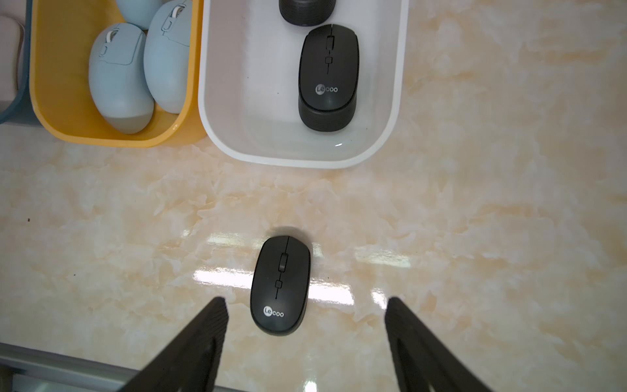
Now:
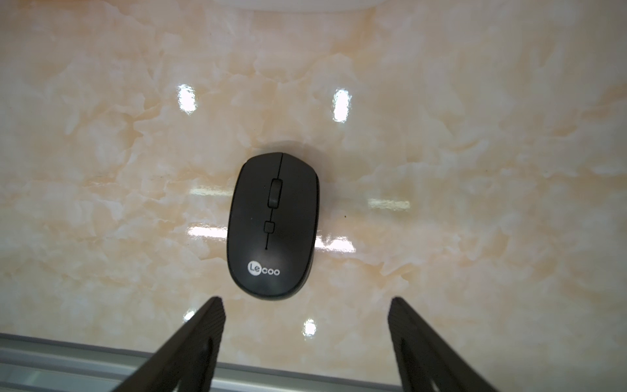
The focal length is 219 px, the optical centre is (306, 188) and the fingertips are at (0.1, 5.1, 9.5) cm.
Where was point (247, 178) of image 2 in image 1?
[266, 251]
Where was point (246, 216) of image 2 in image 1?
[264, 276]
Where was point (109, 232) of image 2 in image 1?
[169, 281]
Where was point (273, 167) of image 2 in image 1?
[283, 245]
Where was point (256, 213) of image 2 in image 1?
[271, 274]
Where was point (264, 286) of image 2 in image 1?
[272, 324]
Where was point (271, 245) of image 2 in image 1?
[279, 296]
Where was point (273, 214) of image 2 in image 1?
[281, 275]
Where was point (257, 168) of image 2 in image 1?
[273, 245]
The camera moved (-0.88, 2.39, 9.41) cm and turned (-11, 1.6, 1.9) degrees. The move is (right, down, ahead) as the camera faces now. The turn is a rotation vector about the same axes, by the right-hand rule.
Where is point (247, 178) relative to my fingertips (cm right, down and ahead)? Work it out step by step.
Match in image 1: (266, 251)
Lens distortion: small, but non-square pixels can throw off triangulation
Depth ~ 14.1 cm
Right of the camera = (x - centre x) * depth / focal length = (247 - 306) * 14.1 / 219 = -3.8 cm
Down from the camera = (y - centre y) * depth / focal length = (178 - 188) * 14.1 / 219 = -0.6 cm
From the fingertips = (right, down, depth) - fingertips = (-3.8, -0.6, 14.1) - (0.1, 5.1, 9.5) = (-3.9, -5.7, 4.6) cm
Would closing now pinch that exact spot? no
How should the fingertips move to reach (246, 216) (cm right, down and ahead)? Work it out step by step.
Match in image 1: (264, 276)
Lens distortion: small
Without the rotation = (264, 276) rotated by (11, -1.6, -1.9) degrees = (262, 232)
Parallax in x = 262 - 246 = 16 px
Pixels from centre = 262 - 306 = -44 px
Depth = (focal length * move right - pixels from centre * move ahead) / parallax = (219 * (-0.88) - (-44) * 9.41) / 16 = (-192.72 - (-414.04)) / 16 = 221.32 / 16 = 13.8 cm
Right of the camera ~ -3.8 cm
Down from the camera ~ 1.6 cm
From the fingertips = (right, down, depth) - fingertips = (-3.8, 1.6, 13.8) - (0.1, 5.1, 9.5) = (-3.9, -3.5, 4.3) cm
Would closing now pinch that exact spot? no
